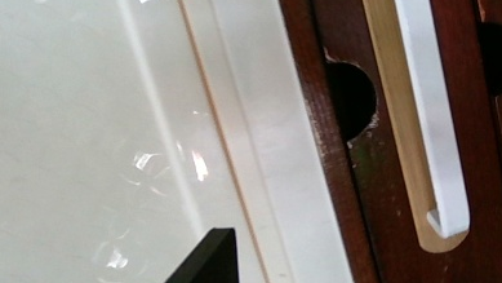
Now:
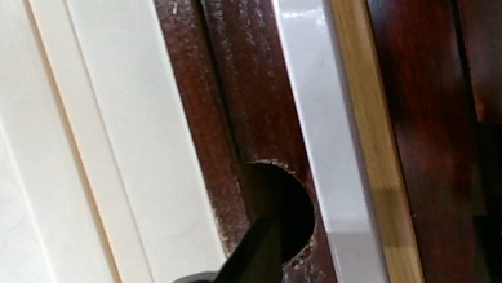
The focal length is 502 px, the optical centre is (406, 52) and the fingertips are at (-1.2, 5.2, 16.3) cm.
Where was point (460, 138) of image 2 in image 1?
[469, 35]
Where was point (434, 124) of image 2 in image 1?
[453, 27]
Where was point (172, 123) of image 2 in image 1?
[273, 35]
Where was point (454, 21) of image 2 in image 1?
out of view
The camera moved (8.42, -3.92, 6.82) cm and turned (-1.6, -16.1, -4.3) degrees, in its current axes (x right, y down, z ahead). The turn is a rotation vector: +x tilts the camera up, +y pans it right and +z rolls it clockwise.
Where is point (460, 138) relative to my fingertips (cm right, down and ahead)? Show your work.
Match in image 1: (469, 35)
Lens distortion: small
Corrected for the turn = (469, 35) rotated by (1.6, 16.1, 4.3) degrees = (624, 30)
Parallax in x = 624 - 460 = 164 px
Pixels from centre = 624 - 406 = 218 px
Depth = (focal length * move right - pixels from centre * move ahead) / parallax = (502 * 8.42 - 218 * 6.82) / 164 = (4226.84 - 1486.76) / 164 = 2740.08 / 164 = 16.7 cm
Right of the camera = (x - centre x) * depth / focal length = (460 - 406) * 16.7 / 502 = 1.8 cm
Down from the camera = (y - centre y) * depth / focal length = (138 - 52) * 16.7 / 502 = 2.9 cm
Offset = (right, down, depth) - fingertips = (1.8, 2.9, 16.7) - (-1.2, 5.2, 16.3) = (3.0, -2.3, 0.4) cm
Would the fingertips close on that exact spot? no
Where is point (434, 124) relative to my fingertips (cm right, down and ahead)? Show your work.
Match in image 1: (453, 27)
Lens distortion: small
Corrected for the turn = (453, 27) rotated by (1.6, 16.1, 4.3) degrees = (606, 20)
Parallax in x = 606 - 434 = 172 px
Pixels from centre = 606 - 406 = 200 px
Depth = (focal length * move right - pixels from centre * move ahead) / parallax = (502 * 8.42 - 200 * 6.82) / 172 = (4226.84 - 1364) / 172 = 2862.84 / 172 = 16.6 cm
Right of the camera = (x - centre x) * depth / focal length = (434 - 406) * 16.6 / 502 = 0.9 cm
Down from the camera = (y - centre y) * depth / focal length = (124 - 52) * 16.6 / 502 = 2.4 cm
Offset = (right, down, depth) - fingertips = (0.9, 2.4, 16.6) - (-1.2, 5.2, 16.3) = (2.1, -2.8, 0.3) cm
Would the fingertips close on that exact spot? no
